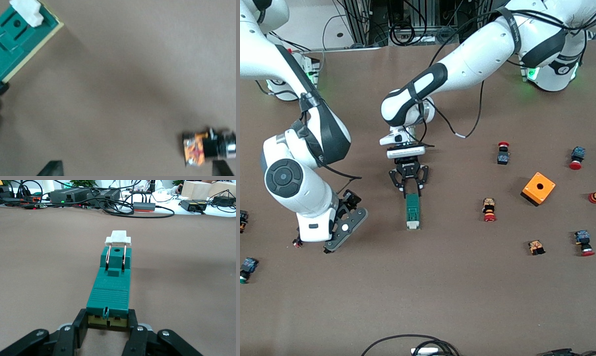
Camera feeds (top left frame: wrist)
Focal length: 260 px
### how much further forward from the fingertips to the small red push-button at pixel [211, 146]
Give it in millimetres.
141 mm

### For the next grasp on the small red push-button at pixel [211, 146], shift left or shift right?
right

